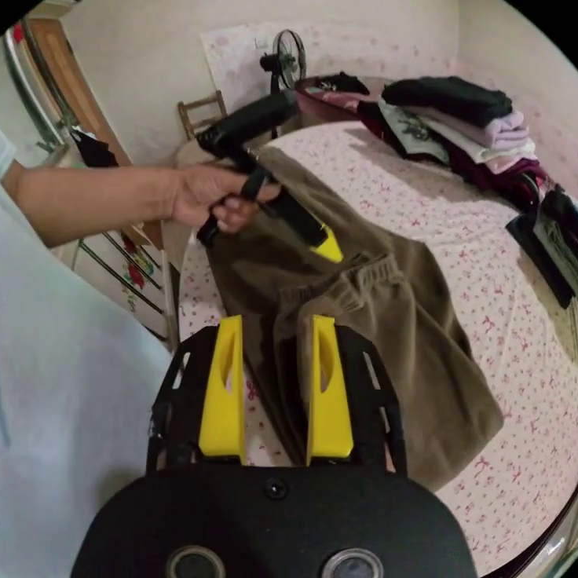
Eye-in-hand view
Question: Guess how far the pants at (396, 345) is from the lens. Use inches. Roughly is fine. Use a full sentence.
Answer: The camera sees the pants at (396, 345) at a depth of 9 inches.

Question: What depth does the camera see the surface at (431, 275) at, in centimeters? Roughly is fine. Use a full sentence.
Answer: The depth of the surface at (431, 275) is 28 centimeters.

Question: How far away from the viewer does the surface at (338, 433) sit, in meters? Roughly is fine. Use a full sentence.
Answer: Measured from the camera, the surface at (338, 433) is 0.06 meters away.

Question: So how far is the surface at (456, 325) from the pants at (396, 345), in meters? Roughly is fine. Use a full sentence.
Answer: The direct distance between the surface at (456, 325) and the pants at (396, 345) works out to 0.11 meters.

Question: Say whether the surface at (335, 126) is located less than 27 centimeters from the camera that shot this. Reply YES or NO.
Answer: NO

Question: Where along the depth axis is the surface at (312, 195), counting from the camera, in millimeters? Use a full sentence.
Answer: From where the picture was taken, the surface at (312, 195) is about 385 millimeters away.

